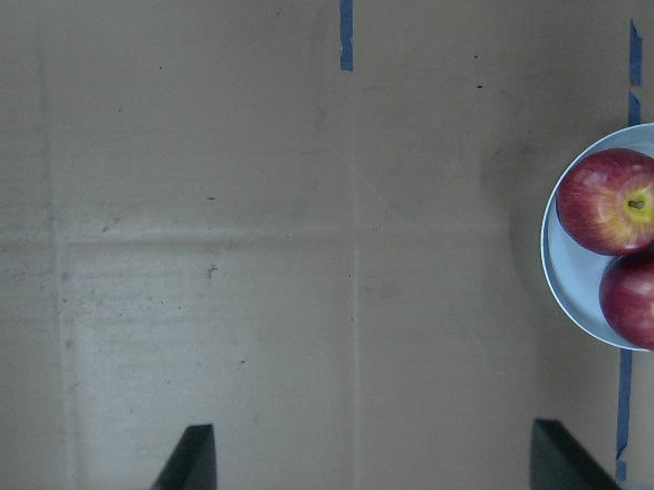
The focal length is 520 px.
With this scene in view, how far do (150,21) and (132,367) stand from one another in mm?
290

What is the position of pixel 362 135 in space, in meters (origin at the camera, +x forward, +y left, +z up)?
(0.429, -0.029, 0.090)

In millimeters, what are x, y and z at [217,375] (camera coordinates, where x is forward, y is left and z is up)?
(448, 95, -113)

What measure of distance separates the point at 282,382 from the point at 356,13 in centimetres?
31.3

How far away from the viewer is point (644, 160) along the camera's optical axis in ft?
1.195

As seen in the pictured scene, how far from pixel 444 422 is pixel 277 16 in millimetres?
370

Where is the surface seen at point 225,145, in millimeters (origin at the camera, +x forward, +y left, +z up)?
(431, 84, 82)

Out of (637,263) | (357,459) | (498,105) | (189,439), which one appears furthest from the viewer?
(357,459)

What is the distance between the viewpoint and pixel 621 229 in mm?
361

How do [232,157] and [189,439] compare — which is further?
[232,157]

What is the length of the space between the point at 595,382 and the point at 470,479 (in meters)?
0.138

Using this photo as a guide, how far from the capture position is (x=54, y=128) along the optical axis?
0.430 meters

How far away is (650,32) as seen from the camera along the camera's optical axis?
1.373 feet

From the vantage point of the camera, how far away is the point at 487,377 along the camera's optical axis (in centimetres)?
44.5

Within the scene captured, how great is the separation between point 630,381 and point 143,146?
0.460 m

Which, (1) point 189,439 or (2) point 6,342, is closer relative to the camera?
(1) point 189,439

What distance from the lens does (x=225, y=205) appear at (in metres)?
0.435

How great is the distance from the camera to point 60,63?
1.396ft

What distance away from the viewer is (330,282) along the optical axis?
1.443 feet

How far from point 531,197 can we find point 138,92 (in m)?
0.336

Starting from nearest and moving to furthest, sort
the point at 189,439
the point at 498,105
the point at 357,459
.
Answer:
the point at 189,439 → the point at 498,105 → the point at 357,459

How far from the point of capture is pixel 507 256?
43.6 centimetres

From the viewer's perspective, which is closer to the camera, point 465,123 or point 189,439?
point 189,439
